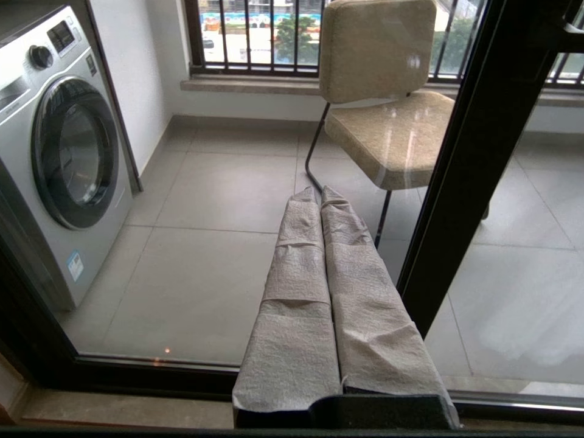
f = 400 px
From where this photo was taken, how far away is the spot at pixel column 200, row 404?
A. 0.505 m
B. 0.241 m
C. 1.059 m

C

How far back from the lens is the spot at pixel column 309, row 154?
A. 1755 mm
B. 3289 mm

A

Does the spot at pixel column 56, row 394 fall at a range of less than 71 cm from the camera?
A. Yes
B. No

B

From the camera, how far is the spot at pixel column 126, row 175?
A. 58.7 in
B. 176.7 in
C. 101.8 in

A

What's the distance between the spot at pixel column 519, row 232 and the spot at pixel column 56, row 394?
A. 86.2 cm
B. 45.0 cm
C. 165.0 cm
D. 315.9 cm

C

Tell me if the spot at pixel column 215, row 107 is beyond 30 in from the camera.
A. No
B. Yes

B

